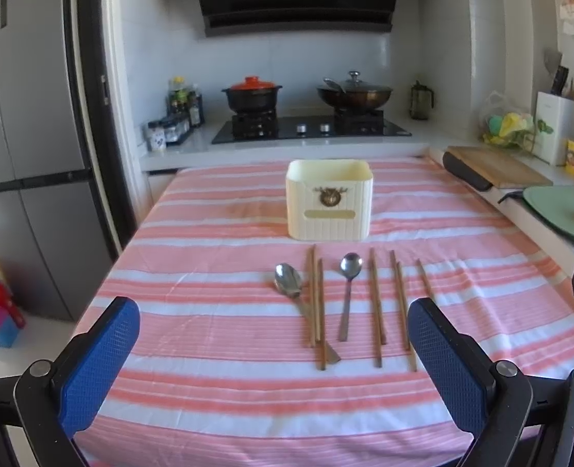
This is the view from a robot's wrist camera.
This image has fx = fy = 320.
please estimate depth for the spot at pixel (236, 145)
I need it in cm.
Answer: Approximately 105.8 centimetres
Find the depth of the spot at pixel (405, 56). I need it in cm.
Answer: Approximately 136.0 centimetres
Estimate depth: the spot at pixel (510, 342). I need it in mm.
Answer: Approximately 351 millimetres
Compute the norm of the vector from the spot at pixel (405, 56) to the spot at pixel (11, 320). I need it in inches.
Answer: Approximately 98.5 inches
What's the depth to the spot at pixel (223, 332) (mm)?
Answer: Approximately 423 millimetres
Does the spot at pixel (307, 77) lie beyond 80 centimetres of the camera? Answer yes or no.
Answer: Yes
